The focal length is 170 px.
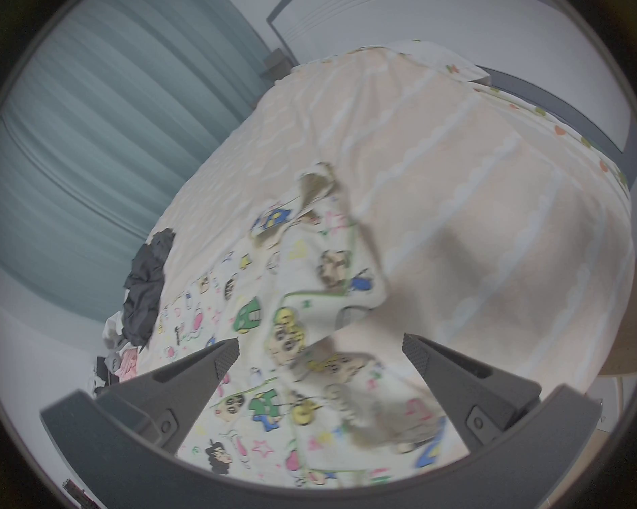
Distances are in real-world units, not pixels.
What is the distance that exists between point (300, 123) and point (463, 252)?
348 millimetres

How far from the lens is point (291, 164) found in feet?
0.97

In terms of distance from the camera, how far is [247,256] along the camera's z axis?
0.809ft

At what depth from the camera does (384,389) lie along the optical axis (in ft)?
0.31

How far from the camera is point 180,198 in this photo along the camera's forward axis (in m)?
0.78

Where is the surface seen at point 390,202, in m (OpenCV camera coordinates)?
(0.077, -0.056, 0.174)

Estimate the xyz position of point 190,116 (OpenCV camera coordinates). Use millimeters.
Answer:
(-877, -949, 825)

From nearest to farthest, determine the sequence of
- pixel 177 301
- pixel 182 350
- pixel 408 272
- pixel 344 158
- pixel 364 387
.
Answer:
pixel 364 387, pixel 408 272, pixel 344 158, pixel 182 350, pixel 177 301

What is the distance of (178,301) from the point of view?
30.6 cm

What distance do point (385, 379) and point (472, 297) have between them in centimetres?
9.6

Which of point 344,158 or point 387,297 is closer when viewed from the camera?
point 387,297

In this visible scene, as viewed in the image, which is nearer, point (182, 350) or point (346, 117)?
point (346, 117)

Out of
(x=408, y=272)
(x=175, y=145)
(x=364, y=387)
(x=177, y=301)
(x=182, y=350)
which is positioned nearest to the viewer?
(x=364, y=387)

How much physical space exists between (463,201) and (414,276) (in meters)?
0.09

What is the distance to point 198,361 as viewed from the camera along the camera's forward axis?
0.178 feet

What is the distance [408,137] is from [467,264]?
0.17m

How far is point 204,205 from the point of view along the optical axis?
482mm

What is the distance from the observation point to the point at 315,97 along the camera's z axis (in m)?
0.25

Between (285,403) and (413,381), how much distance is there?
0.390 feet

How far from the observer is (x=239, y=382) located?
0.546ft

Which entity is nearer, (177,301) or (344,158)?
(344,158)

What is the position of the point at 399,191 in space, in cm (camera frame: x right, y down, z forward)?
(8.9, -6.9, 17.4)

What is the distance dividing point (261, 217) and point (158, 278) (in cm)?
49.3
